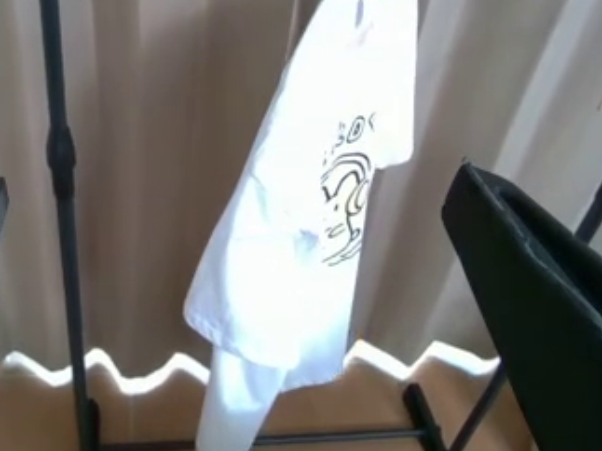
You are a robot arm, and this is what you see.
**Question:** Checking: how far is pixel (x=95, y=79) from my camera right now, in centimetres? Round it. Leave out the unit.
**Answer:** 92

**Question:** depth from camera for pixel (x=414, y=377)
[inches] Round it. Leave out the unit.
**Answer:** 63

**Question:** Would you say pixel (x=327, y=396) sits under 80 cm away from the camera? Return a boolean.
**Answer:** false

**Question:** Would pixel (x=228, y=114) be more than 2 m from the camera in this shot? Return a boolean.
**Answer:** false

